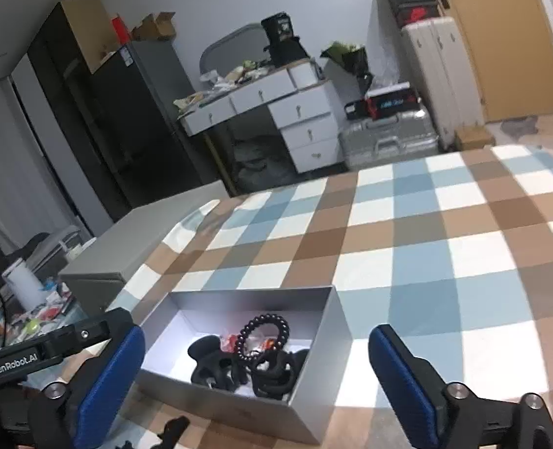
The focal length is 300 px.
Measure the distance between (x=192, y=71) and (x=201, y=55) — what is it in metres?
0.191

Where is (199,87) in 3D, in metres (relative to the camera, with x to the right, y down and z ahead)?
(-0.590, -1.102, 2.176)

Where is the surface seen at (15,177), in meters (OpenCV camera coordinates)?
(-2.792, -0.572, 2.334)

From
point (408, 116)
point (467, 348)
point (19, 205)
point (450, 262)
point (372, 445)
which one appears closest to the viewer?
point (372, 445)

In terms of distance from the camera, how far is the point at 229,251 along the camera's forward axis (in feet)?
1.559

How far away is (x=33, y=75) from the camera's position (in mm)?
2001

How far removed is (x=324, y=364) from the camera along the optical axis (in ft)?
0.577

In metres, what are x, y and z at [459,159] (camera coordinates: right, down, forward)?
(0.309, -0.114, 0.436)

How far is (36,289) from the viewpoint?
0.935 m

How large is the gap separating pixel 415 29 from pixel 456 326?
150.1 centimetres

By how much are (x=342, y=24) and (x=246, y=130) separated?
1072 mm

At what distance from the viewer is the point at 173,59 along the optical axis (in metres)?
2.027

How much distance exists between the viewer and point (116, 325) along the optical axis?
0.581 feet

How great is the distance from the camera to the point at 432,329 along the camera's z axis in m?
0.208

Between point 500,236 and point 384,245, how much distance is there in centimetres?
13.6

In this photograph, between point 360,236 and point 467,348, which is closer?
point 467,348

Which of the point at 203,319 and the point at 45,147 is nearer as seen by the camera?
the point at 203,319

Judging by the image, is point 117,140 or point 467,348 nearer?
point 467,348

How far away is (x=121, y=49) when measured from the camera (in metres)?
1.637

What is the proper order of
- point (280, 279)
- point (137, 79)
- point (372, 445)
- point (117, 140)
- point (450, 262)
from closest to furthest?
1. point (372, 445)
2. point (450, 262)
3. point (280, 279)
4. point (137, 79)
5. point (117, 140)

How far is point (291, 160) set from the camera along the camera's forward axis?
1.961 m

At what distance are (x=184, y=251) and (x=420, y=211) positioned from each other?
41.4cm

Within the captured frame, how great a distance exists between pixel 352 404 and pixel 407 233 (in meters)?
0.212
